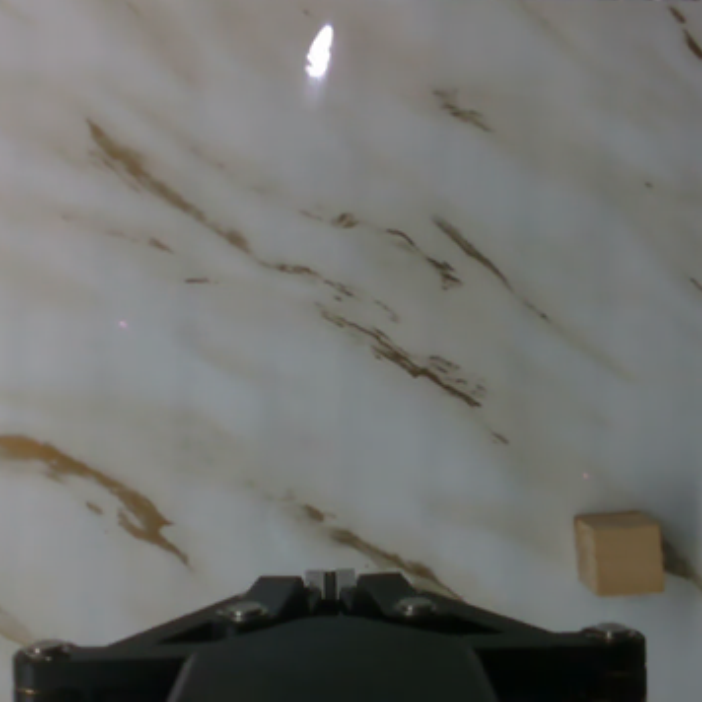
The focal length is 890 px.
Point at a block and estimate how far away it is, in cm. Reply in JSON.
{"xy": [620, 535], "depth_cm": 38.9}
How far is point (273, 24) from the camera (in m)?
0.422
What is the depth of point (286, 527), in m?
0.419
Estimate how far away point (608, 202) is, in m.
0.422
